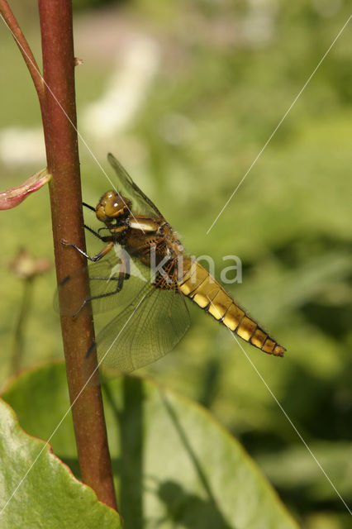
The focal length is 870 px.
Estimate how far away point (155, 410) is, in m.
0.138
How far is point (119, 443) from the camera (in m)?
0.137
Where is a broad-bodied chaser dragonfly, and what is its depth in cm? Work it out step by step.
Pixel: (151, 283)
Edge pixels: (97, 205), (275, 355)
Apparent span = √((275 - 97)² + (355 - 205)²) = 233 px
Real span ≈ 4.2 cm
Distance = focal length · real span / apparent span = 870 · 4.2 / 233 = 15.7 cm
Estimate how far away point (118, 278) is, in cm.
15.3
